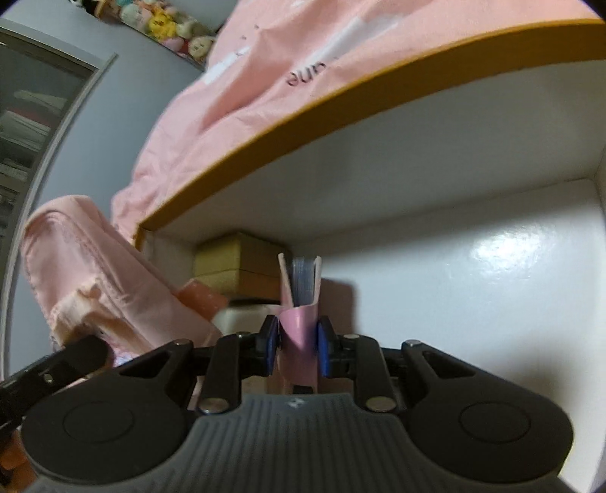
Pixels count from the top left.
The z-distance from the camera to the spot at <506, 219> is 12.1 cm.
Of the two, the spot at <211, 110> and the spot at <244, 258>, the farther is the spot at <211, 110>.
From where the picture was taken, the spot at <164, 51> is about 135.2 cm away.
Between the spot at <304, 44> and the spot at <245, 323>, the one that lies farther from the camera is the spot at <304, 44>.
